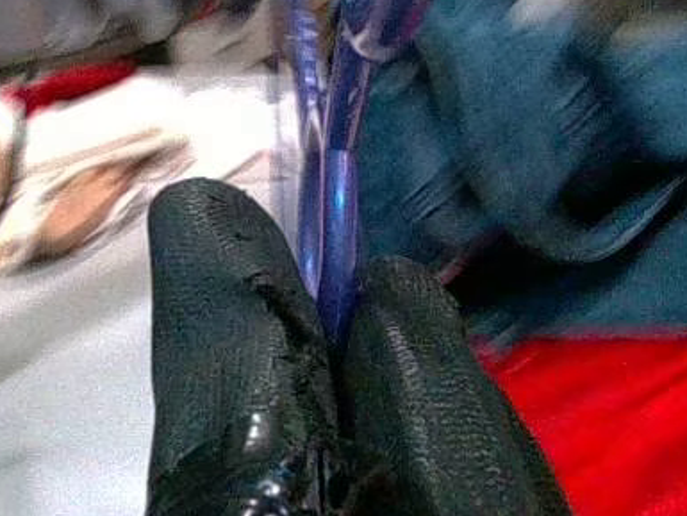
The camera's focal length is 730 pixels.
Looking at this photo, what's the depth of the spot at (74,190)? Report lengths in inches. Digits only.
21.3
What distance is the spot at (240,243) from the camera at? Report lengths in inches. Digits only.
3.0
Estimate, in the real 3D scene, the distance from the spot at (95,279) to the spot at (648,515). Report lengths in inches. Digits only.
14.4
What is the distance between the camera and the spot at (621,320)? Report lengths in inches. Digits only.
11.3
